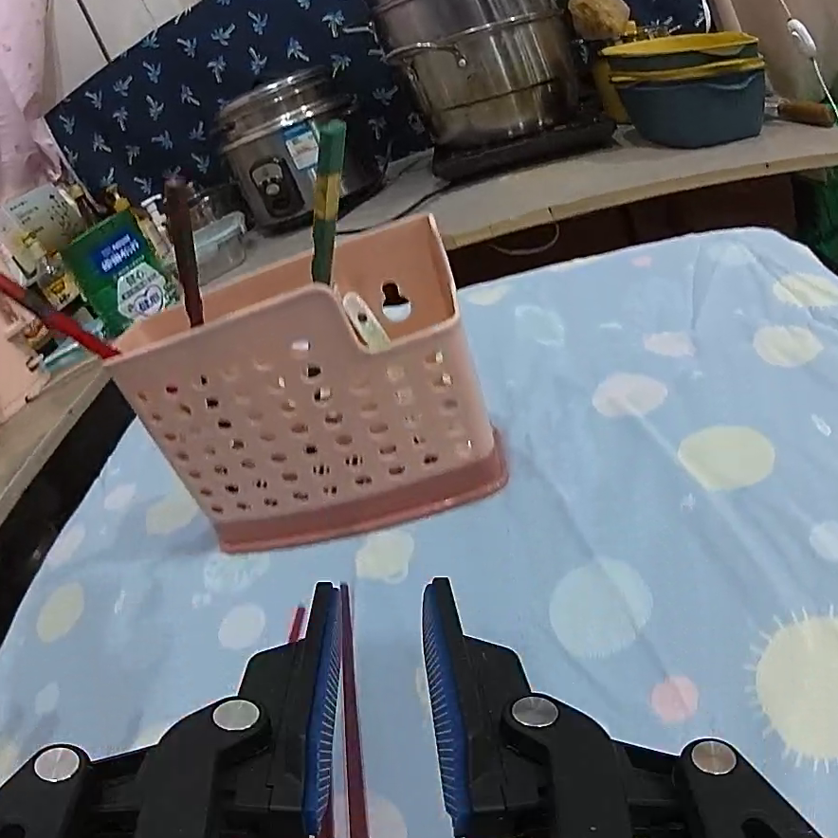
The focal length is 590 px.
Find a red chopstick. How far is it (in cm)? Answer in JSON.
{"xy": [56, 321], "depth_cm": 26.8}
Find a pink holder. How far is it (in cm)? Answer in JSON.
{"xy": [293, 432], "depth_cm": 30.3}
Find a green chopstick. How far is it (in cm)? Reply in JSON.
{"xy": [330, 137], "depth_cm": 20.1}
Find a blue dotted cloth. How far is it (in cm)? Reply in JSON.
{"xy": [756, 527], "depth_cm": 23.1}
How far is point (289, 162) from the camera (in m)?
0.867
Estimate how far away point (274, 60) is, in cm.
99.2
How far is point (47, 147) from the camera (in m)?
1.098
